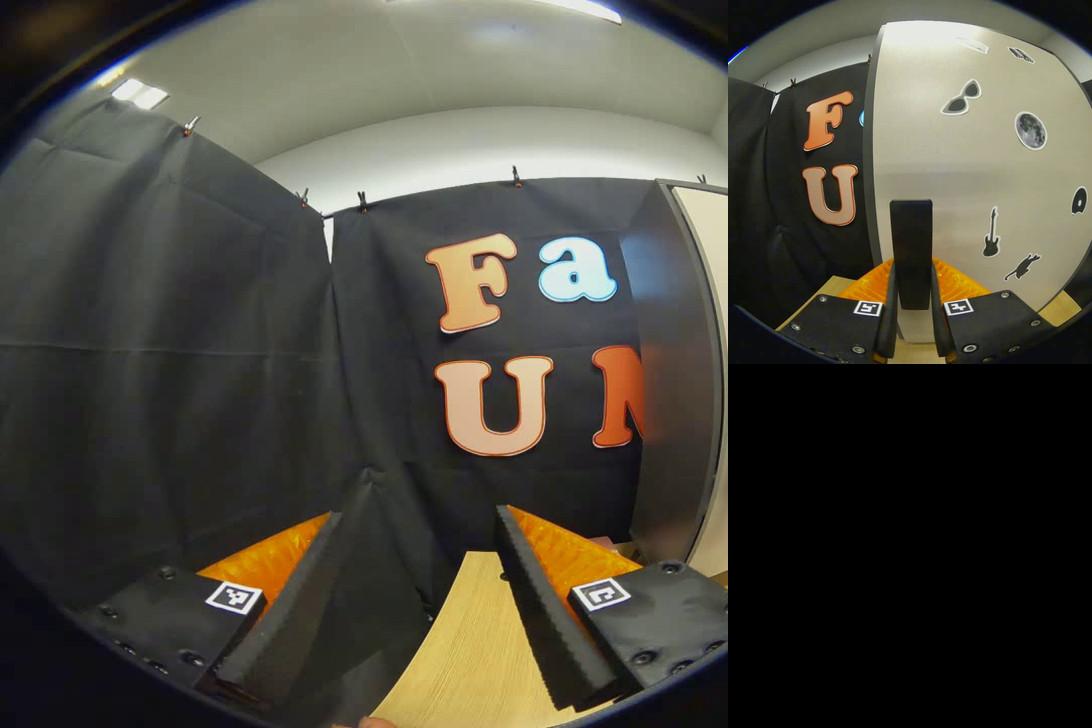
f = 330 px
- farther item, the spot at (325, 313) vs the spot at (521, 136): the spot at (521, 136)
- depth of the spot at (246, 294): 687mm
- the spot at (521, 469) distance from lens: 774mm
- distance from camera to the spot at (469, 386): 858mm
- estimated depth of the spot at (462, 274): 901mm
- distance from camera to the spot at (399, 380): 980mm
